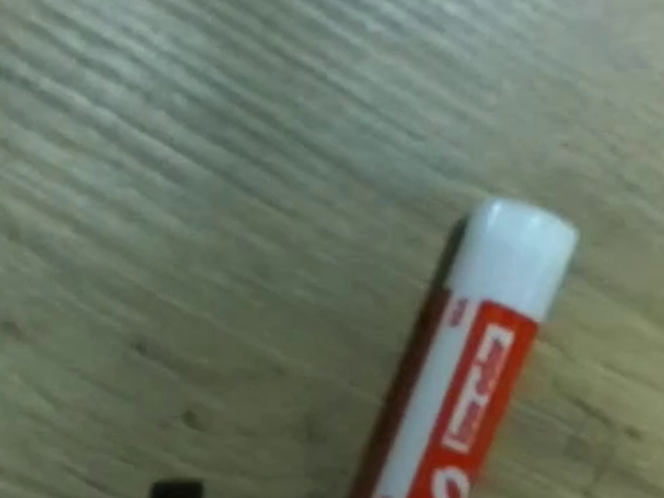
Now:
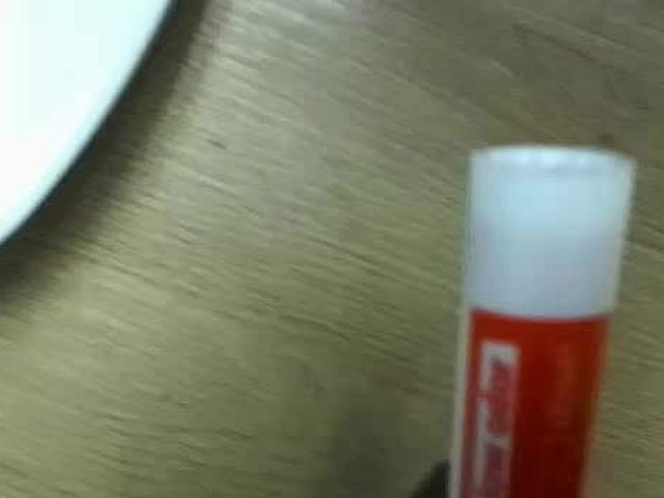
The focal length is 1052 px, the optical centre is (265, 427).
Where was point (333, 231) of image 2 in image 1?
out of view
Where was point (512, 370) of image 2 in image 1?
moved
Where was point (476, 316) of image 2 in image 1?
moved
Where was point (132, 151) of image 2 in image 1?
out of view
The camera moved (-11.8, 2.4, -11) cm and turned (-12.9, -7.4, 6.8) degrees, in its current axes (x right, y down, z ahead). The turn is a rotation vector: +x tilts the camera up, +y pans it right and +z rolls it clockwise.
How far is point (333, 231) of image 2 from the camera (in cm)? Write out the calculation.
In image 1: out of view, so can't triangulate
Estimated depth ~ 29.5 cm
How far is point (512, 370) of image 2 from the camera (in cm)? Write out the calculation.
In image 1: it moved, so can't triangulate
Estimated depth ~ 12.5 cm
